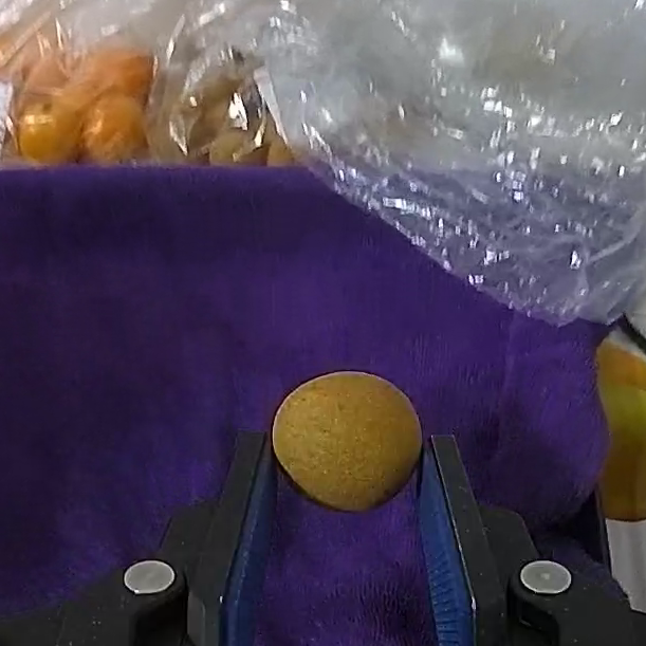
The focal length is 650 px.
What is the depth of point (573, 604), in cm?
7.2
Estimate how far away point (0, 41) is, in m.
0.299
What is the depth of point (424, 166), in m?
0.208
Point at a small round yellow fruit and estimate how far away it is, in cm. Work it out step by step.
Location: (348, 439)
Edges: (297, 388), (399, 490)
Span in the image = √((399 - 297)² + (490 - 388)²) = 144 px
Real span ≈ 2.6 cm
Depth = focal length × real span / span in the image = 650 × 2.6 / 144 = 11.7 cm
